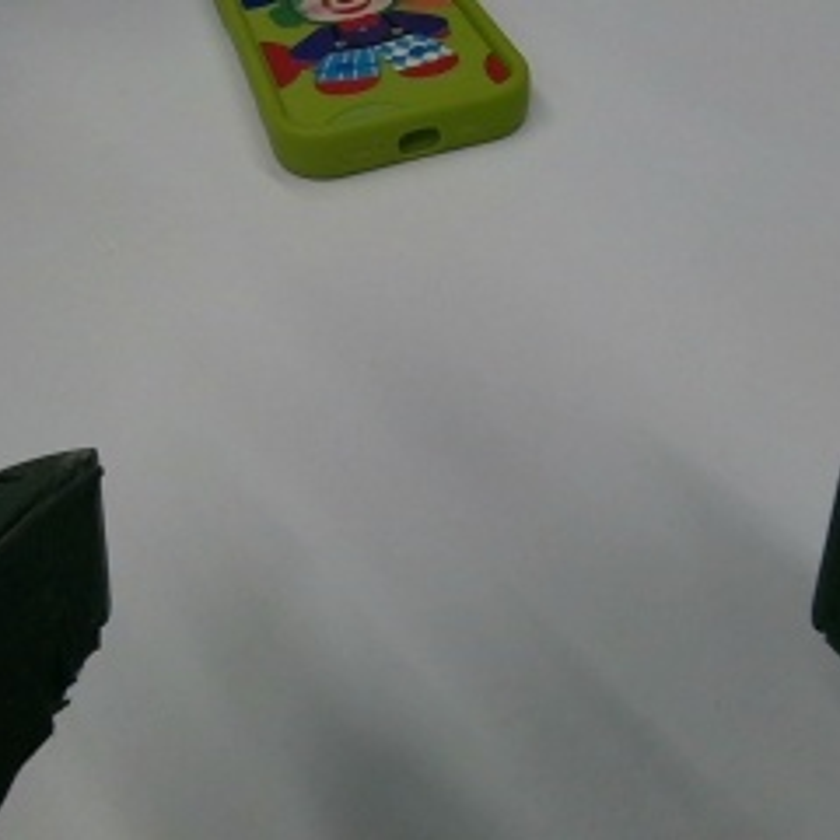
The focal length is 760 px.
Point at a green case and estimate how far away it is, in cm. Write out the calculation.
Pixel: (386, 78)
Edges: (253, 89), (526, 89)
Apparent span = 526 - 253 = 273 px
True span ~ 7.6 cm
Distance = focal length * true span / apparent span = 760 * 7.6 / 273 = 21.2 cm
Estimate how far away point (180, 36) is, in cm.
25.6
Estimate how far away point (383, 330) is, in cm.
17.6
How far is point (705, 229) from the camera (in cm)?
18.9
